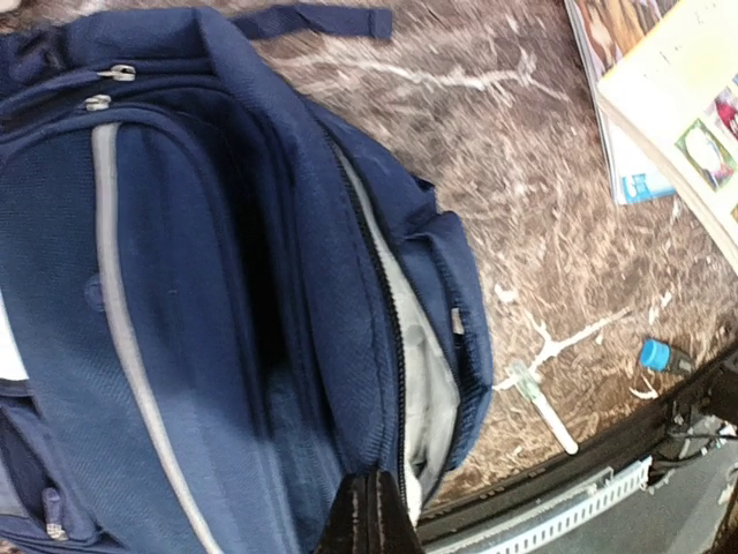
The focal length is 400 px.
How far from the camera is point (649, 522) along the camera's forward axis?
377 millimetres

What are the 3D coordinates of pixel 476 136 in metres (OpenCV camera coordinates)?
(0.084, -0.101, 0.262)

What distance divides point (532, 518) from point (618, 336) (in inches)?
7.87

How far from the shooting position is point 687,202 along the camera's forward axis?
0.408 feet

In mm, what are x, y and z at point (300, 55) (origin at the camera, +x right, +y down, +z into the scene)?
(-39, -148, 233)

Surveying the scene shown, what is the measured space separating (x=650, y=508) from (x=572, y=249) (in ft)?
1.348

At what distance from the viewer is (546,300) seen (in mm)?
290

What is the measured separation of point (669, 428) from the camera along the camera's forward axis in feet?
1.120

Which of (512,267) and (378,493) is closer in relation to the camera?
(378,493)

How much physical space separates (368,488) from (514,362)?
0.796ft

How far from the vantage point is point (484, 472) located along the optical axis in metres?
0.304

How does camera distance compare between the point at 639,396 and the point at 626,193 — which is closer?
the point at 626,193

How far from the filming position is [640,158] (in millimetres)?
276

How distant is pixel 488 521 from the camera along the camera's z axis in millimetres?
316

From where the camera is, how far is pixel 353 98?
24.3cm

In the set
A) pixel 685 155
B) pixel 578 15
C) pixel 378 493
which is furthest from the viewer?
pixel 578 15

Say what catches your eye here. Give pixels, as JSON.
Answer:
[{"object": "zipper", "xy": [400, 387]}]

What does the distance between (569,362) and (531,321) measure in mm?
62
